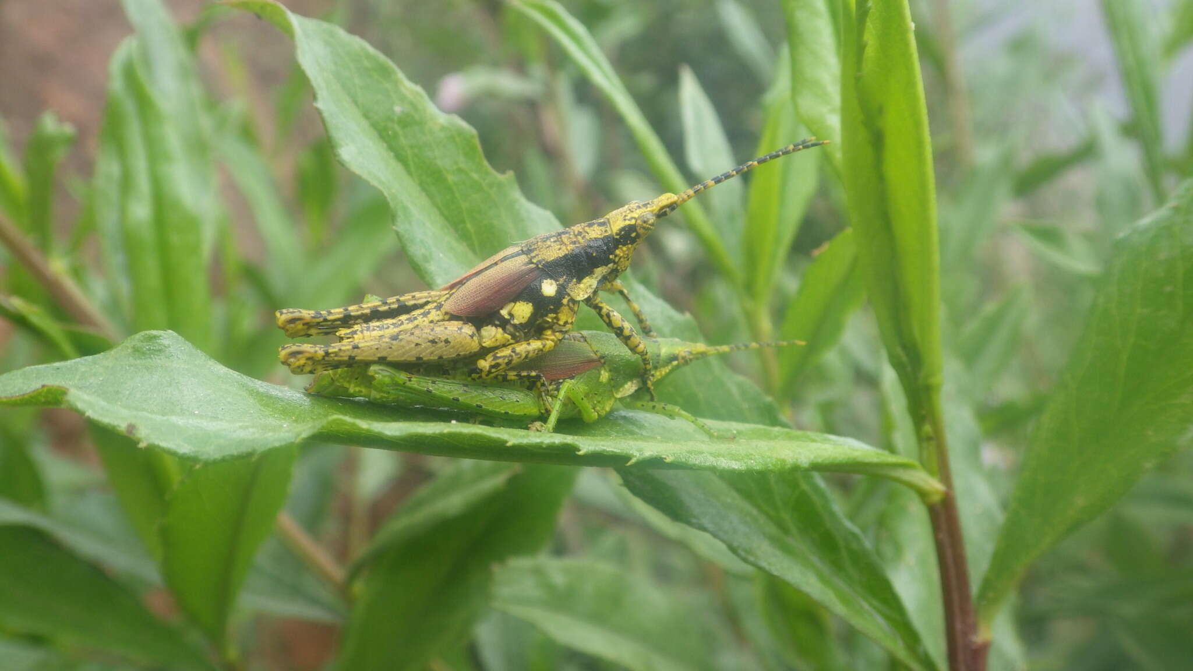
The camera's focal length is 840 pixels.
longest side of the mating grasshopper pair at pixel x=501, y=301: 4.2 centimeters
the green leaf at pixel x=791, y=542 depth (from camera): 5.4 centimeters
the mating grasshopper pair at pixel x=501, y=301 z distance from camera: 6.1 centimeters
